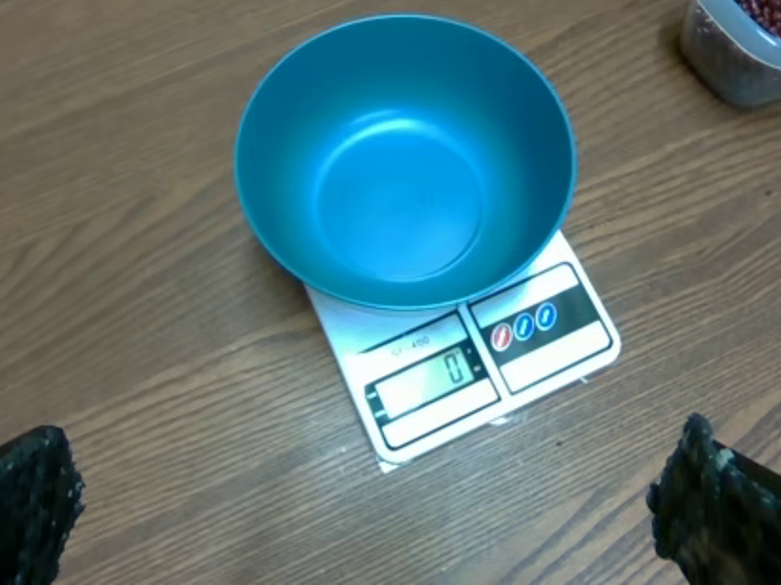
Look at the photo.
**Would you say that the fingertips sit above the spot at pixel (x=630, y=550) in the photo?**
Yes.

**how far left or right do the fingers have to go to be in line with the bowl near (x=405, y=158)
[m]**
Just about 0.016 metres to the right.

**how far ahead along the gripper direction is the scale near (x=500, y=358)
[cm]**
Close to 21.2 centimetres.

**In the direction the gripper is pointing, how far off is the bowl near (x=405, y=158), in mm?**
Around 286 millimetres forward.

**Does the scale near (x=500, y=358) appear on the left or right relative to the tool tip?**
Confirmed: right.

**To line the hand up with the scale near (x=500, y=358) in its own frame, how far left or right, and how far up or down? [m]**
Move 0.069 metres to the right and 0.137 metres down.

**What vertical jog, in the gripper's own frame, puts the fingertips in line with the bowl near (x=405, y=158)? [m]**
The gripper's vertical error to the bowl near (x=405, y=158), expressed in its own frame, is 0.045 metres down.

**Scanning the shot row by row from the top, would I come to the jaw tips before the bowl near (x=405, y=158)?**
No.

